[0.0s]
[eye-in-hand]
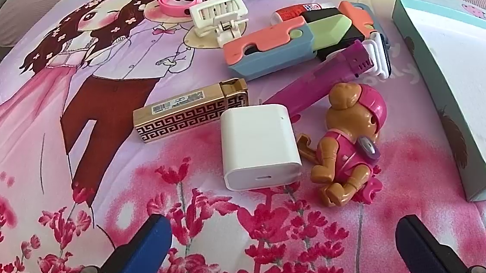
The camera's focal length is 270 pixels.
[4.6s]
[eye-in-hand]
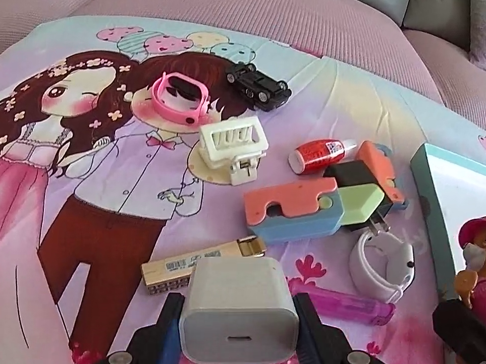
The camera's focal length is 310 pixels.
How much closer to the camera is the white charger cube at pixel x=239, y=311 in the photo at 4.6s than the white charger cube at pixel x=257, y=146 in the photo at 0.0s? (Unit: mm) 37
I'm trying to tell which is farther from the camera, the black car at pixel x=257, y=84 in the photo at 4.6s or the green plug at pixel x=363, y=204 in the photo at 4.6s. black car
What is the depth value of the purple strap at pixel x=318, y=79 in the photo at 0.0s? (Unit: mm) 160
